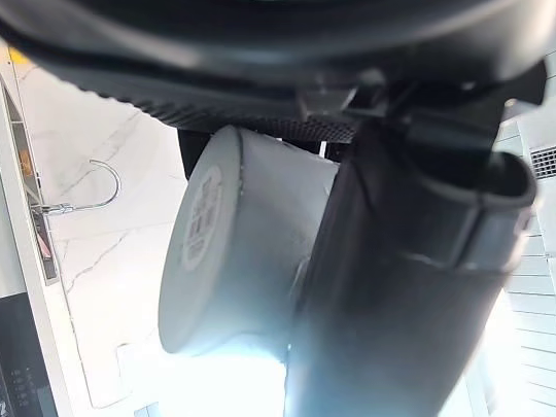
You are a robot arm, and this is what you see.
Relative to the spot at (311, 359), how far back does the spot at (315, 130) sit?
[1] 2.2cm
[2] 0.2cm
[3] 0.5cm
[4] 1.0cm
1
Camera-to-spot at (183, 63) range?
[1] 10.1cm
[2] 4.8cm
2
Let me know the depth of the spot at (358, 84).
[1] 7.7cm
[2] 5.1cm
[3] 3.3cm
2
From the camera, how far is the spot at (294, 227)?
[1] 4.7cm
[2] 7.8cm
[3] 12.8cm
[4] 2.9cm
2
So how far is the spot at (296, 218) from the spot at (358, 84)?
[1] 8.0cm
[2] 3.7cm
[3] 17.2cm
2
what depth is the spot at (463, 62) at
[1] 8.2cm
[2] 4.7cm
2
